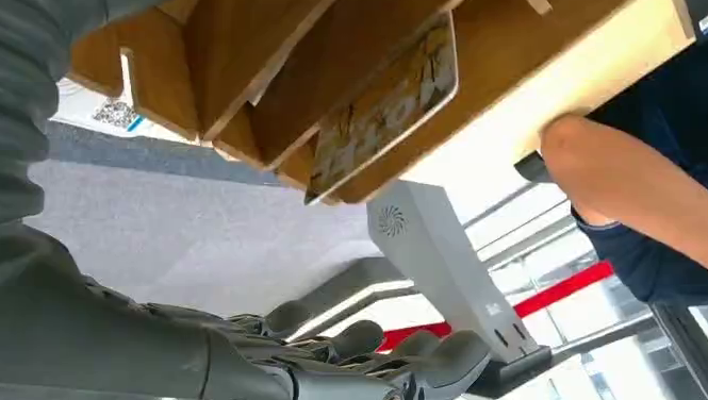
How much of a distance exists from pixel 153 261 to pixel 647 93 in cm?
209.6

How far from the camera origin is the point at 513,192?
303.3 cm

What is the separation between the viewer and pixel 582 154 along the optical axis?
1.662 ft

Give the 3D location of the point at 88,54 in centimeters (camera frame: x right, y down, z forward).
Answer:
(-8.0, -4.4, 13.8)

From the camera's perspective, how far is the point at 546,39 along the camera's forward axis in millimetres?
130

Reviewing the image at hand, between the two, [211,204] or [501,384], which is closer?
[501,384]

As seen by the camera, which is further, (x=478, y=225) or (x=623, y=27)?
(x=478, y=225)

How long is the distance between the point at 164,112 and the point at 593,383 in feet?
12.748

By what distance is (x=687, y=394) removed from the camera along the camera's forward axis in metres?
3.007

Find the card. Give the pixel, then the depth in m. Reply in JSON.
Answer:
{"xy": [389, 104], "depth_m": 0.121}

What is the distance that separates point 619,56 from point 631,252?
25.1 centimetres

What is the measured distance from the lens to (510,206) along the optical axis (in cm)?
311.1

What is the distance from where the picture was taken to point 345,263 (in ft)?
10.542

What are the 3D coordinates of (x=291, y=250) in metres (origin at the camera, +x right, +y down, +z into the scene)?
(-0.358, 0.288, 2.645)

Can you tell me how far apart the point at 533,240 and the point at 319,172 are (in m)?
4.075

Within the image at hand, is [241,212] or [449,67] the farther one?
[241,212]

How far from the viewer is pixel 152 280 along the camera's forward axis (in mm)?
2349

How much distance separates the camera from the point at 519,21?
0.136m
